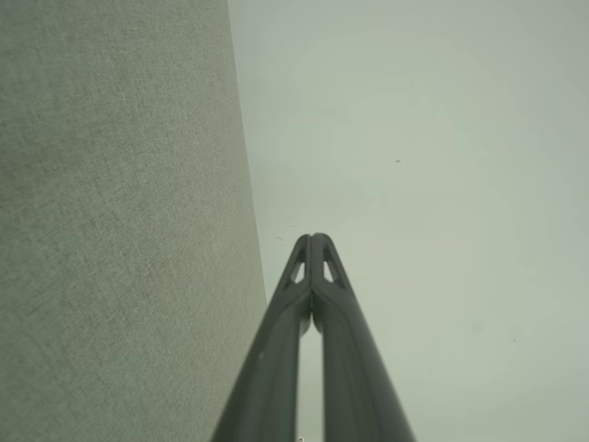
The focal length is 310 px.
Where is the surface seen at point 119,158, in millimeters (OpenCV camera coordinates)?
(-113, -41, 199)

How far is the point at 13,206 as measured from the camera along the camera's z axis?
0.437 feet

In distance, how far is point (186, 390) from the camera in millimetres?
265

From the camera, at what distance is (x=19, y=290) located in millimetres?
134

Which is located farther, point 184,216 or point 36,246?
point 184,216

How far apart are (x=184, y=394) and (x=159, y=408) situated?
1.50 inches

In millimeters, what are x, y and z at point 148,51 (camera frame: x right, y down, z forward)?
(-114, -133, 240)

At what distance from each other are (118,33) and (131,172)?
0.092 m

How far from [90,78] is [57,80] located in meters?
0.024

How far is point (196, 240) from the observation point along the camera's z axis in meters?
0.300

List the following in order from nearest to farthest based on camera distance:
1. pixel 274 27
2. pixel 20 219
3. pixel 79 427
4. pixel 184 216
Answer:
pixel 20 219 → pixel 79 427 → pixel 184 216 → pixel 274 27

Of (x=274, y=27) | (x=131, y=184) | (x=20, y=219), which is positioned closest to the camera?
(x=20, y=219)

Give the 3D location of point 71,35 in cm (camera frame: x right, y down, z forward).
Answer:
(-12.2, -10.2, 16.7)

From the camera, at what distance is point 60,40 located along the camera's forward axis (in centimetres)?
16.0

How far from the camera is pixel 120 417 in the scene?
186mm

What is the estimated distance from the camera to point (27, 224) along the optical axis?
0.455 ft

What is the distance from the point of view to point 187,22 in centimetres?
32.1

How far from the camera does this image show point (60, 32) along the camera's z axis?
16.0 centimetres

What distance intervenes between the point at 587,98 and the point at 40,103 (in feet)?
2.127

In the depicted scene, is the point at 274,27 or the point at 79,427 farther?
the point at 274,27

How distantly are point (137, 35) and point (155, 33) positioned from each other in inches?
1.24

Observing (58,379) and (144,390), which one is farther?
(144,390)

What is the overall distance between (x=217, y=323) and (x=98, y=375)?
175 millimetres
